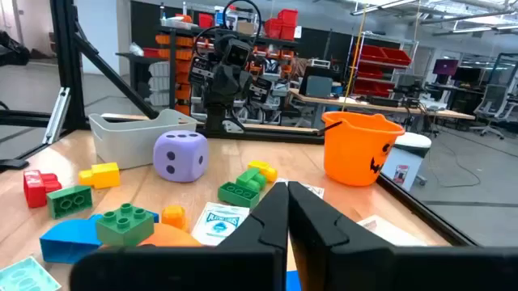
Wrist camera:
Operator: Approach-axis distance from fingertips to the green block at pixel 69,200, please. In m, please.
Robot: 0.213 m
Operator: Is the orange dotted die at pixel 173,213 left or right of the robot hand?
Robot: left
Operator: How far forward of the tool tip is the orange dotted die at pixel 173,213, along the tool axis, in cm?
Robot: 16.5 cm
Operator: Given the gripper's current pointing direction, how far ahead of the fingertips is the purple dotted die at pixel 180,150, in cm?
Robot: 33.4 cm
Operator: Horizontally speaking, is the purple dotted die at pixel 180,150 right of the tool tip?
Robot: no
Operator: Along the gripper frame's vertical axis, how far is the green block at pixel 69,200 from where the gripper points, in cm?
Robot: down: 14.0 cm
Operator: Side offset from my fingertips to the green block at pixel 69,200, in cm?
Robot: left: 27.6 cm
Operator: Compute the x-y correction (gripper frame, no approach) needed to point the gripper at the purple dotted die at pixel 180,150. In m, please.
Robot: left: 0.151 m, down: 0.113 m
